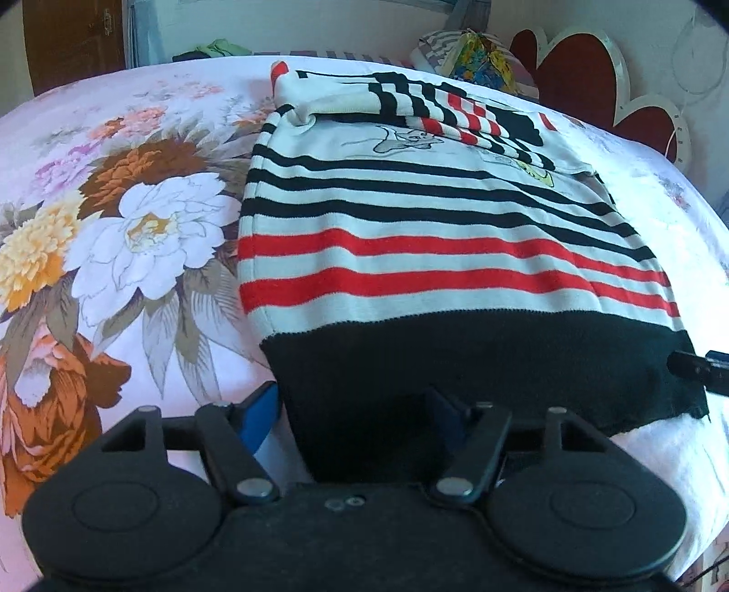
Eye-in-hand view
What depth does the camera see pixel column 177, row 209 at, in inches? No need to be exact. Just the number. 8
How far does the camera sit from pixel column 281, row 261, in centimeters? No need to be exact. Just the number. 19
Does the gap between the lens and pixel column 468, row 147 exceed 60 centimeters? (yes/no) No.
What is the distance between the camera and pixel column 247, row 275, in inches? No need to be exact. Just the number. 7
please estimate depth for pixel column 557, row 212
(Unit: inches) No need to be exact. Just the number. 11
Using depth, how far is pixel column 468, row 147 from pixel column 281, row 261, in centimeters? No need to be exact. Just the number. 27
